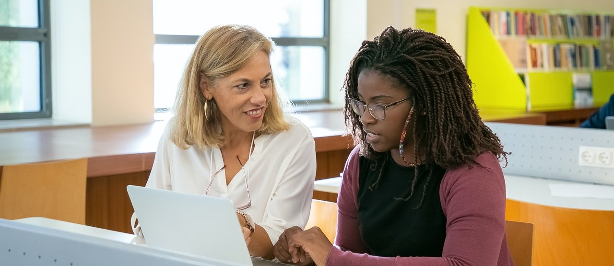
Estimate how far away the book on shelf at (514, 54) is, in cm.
550.8
